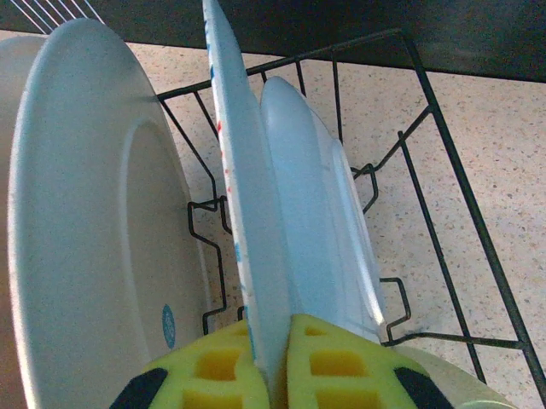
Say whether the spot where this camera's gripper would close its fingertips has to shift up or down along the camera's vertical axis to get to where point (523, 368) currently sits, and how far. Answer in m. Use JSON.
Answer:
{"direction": "down", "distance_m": 0.091}

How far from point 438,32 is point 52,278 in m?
0.337

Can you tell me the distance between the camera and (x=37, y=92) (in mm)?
80

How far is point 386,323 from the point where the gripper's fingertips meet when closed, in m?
0.220

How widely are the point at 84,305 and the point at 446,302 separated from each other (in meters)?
0.280

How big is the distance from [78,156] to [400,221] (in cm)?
27.1

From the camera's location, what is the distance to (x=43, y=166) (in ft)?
0.254

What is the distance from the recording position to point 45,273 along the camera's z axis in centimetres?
7.3

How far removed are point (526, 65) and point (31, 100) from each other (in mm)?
379

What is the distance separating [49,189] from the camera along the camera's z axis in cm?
7.8

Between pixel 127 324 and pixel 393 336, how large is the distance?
0.237 metres

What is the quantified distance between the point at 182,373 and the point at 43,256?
0.136 ft

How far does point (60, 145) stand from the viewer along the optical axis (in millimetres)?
86

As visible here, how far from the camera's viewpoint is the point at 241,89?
8.6 cm

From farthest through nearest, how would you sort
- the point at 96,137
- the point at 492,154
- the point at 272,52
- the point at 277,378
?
the point at 272,52
the point at 492,154
the point at 96,137
the point at 277,378

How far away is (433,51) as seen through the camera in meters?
0.313

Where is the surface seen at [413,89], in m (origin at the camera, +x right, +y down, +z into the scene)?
(0.140, -0.119, 0.333)

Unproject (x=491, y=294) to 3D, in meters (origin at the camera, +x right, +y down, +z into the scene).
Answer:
(0.181, 0.072, 0.275)

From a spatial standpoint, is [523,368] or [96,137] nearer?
[96,137]

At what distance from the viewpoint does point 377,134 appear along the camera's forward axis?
1.072ft

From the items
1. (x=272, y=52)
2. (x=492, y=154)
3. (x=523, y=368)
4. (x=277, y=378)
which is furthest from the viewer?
(x=272, y=52)

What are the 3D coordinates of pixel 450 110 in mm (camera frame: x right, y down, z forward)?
(170, -95, 321)

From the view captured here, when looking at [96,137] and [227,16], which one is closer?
[96,137]

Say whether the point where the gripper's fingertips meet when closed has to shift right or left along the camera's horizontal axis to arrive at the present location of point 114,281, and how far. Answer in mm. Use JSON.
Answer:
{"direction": "left", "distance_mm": 51}

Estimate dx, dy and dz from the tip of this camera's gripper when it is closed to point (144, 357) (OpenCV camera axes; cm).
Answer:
(-4.7, 1.8, 2.3)

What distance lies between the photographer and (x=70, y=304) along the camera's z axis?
8.0 centimetres

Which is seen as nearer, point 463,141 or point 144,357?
point 144,357
